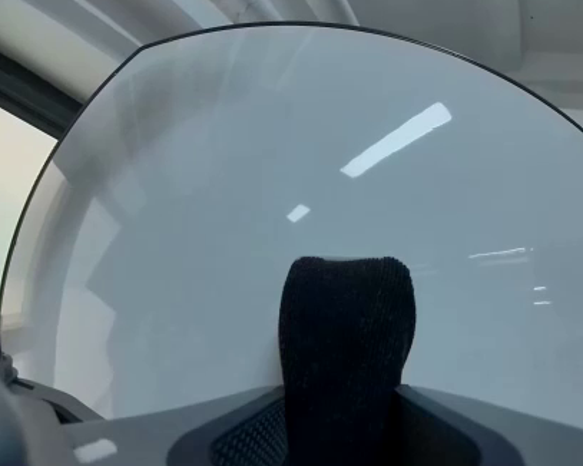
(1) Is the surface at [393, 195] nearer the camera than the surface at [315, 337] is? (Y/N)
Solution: N
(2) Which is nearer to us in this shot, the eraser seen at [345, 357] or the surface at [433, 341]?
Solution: eraser seen at [345, 357]
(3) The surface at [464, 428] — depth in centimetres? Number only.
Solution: 3.0
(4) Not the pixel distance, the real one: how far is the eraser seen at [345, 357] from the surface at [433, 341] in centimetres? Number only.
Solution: 8.9
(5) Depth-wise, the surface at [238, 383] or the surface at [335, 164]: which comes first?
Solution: surface at [238, 383]
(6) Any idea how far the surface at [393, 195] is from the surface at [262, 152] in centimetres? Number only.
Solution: 12.1
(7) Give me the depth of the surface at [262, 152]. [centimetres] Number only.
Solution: 20.0
